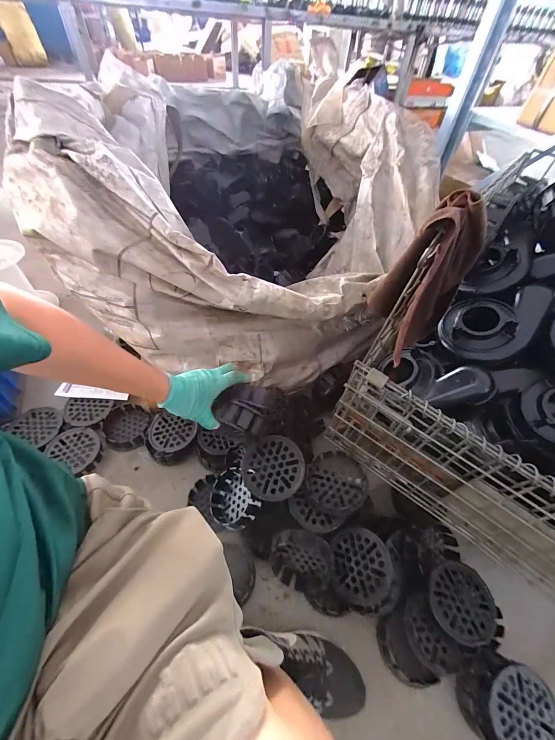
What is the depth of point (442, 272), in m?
0.403
